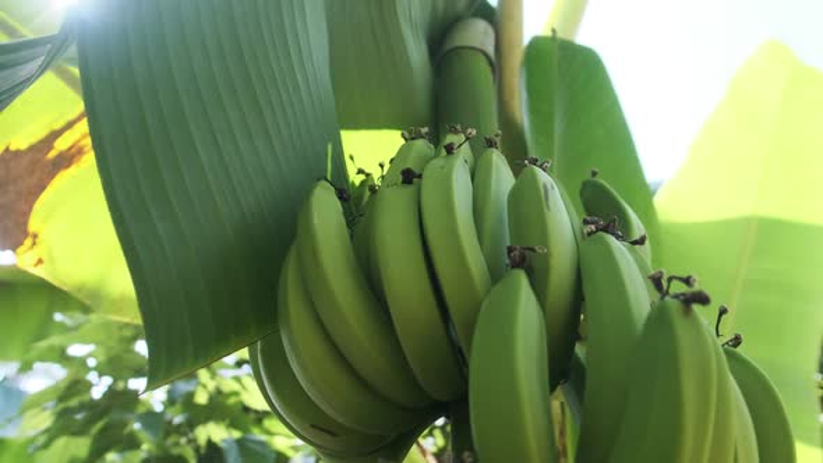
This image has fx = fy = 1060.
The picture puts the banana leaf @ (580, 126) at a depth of 38 inches.
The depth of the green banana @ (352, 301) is 25 inches.
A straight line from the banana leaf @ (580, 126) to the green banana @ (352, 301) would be 16 inches long.
